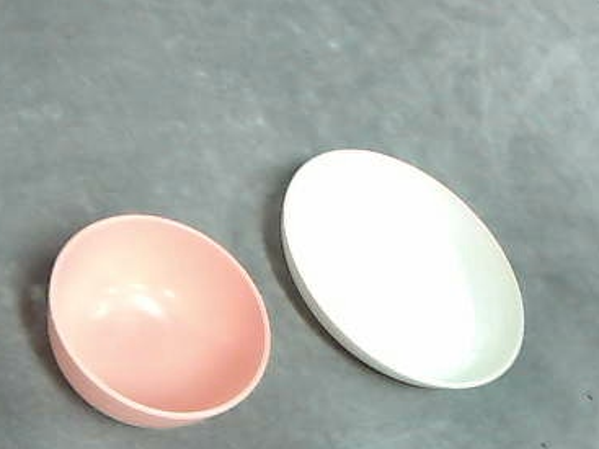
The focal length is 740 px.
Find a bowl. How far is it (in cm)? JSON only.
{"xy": [160, 330], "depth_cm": 43.2}
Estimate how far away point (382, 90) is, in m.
0.67
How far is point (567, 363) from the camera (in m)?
0.58
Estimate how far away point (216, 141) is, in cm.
54.6
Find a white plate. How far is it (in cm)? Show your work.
Location: (400, 270)
Endpoints: (299, 169), (502, 372)
Span in pixels = √((502 − 299)² + (372 − 169)²) = 287 px
True span ≈ 20.0 cm
Depth = focal length × true span / span in pixels = 740 × 20.0 / 287 = 51.6 cm
